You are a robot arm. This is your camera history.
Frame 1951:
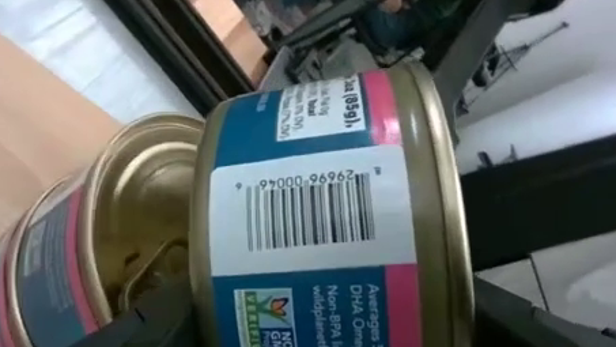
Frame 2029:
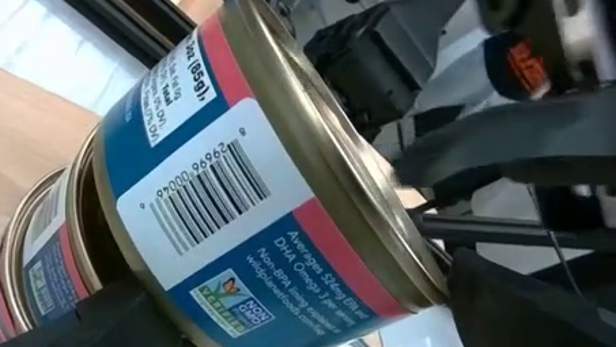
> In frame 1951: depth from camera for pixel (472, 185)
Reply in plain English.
Roughly 314.4 cm.
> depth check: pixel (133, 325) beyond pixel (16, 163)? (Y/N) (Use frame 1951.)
N
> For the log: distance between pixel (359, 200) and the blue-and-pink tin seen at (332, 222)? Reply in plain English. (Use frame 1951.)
Best guess: 0.6 cm.
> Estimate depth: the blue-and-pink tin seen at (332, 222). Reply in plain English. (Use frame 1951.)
Depth: 7.4 cm.
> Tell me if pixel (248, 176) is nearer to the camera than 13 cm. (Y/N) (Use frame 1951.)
Y
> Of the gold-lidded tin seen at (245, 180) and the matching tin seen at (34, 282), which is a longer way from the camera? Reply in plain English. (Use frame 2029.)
The matching tin is further away.
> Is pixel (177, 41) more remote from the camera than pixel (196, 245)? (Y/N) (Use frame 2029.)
Y
